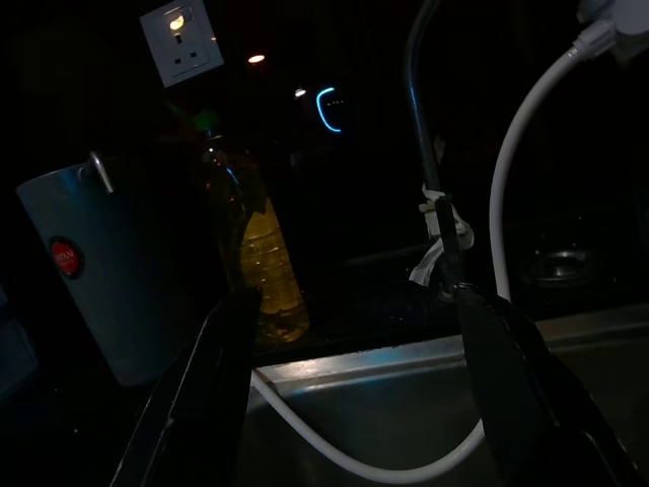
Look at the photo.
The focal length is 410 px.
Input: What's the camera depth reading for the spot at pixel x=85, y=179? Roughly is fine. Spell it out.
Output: Forty centimetres
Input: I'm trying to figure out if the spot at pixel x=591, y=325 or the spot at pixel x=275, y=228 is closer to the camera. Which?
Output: The spot at pixel x=591, y=325
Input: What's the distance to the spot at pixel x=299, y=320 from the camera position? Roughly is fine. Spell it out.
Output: Forty-six centimetres
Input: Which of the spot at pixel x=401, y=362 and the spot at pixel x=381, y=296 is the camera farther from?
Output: The spot at pixel x=381, y=296
